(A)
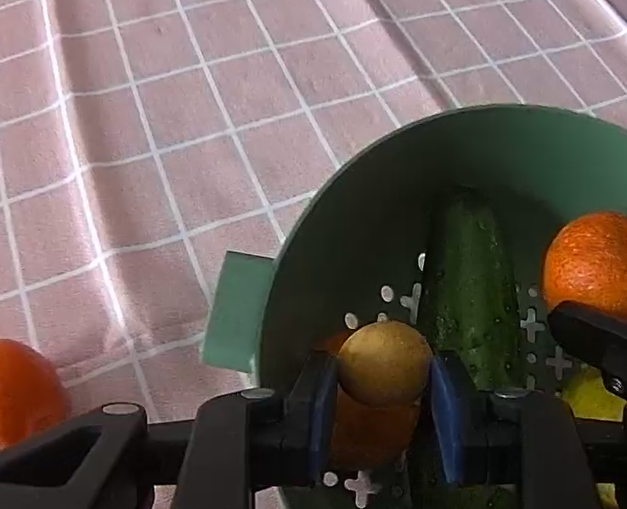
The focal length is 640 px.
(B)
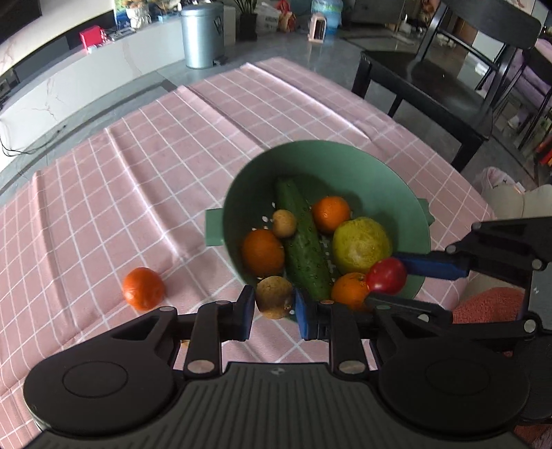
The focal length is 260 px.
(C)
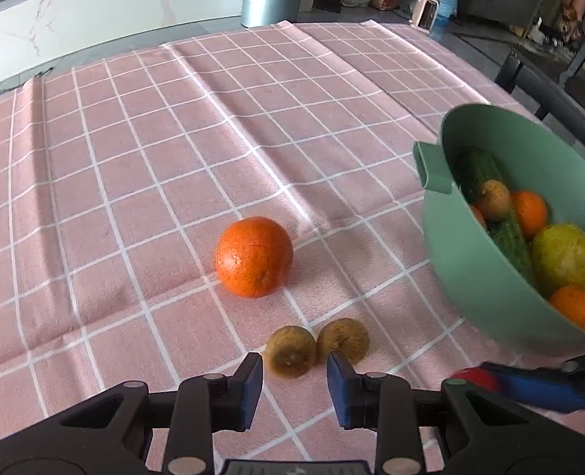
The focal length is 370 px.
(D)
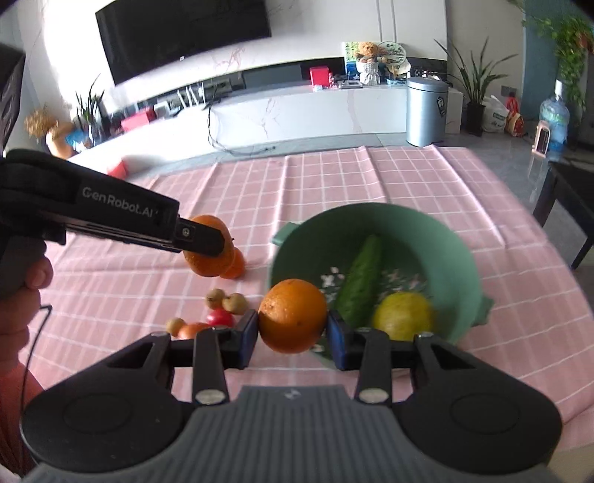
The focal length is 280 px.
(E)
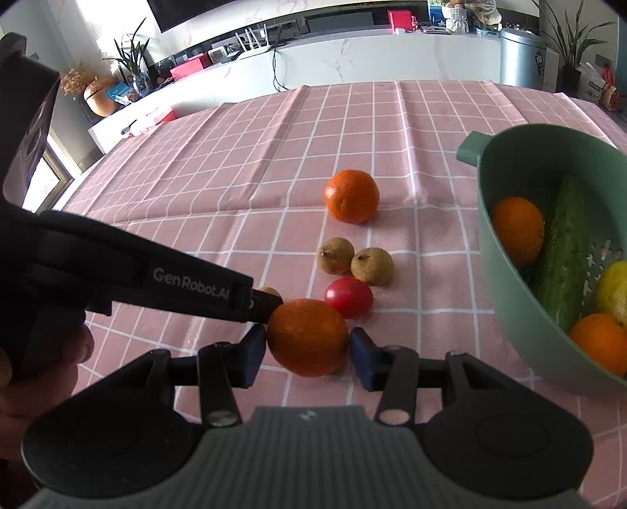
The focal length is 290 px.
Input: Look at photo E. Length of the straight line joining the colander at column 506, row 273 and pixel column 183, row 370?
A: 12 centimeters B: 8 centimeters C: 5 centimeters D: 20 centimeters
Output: A
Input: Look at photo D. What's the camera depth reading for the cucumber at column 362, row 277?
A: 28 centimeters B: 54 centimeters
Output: A
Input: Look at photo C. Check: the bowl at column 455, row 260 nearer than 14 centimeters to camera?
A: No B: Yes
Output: A
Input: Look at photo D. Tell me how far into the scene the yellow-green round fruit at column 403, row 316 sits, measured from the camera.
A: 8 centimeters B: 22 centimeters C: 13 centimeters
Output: B
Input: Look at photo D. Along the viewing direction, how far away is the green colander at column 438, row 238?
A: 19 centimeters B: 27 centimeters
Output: B
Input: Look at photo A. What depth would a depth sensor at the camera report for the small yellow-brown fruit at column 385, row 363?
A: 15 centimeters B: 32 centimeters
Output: A
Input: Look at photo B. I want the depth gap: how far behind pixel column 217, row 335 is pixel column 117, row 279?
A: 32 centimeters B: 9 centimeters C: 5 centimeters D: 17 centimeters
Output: D
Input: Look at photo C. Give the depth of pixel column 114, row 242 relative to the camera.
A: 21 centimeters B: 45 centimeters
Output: A
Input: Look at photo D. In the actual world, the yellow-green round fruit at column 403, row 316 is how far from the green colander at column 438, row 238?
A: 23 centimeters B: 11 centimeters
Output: B
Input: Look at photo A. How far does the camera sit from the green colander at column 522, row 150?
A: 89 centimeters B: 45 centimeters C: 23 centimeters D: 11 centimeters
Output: C
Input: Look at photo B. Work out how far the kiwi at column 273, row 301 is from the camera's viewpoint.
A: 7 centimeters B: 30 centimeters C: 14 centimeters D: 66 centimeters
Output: C
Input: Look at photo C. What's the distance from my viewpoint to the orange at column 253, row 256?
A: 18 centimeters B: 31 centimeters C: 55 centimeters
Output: A
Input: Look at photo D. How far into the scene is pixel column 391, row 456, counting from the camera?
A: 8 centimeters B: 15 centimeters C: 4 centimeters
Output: C
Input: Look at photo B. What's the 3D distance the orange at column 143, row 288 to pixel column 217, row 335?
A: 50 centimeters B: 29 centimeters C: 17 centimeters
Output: C
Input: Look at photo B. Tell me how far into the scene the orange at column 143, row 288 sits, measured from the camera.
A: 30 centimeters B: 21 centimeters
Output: B
